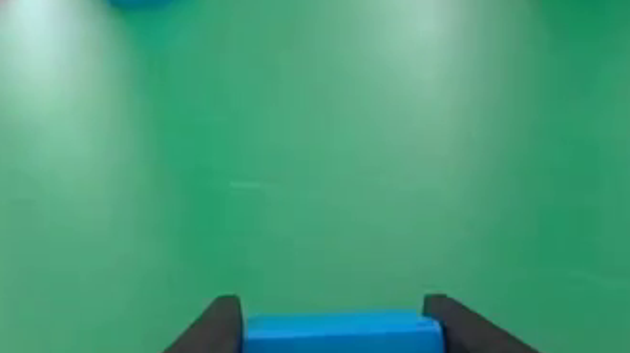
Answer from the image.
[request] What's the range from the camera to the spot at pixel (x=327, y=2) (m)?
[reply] roughly 0.234 m
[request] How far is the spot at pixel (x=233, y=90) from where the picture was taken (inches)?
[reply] roughly 7.9 in
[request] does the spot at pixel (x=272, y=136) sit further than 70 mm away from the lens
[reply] yes
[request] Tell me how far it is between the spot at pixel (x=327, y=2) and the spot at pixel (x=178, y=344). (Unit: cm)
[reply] roughly 17.7 cm
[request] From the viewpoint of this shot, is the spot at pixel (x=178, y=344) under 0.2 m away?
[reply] yes
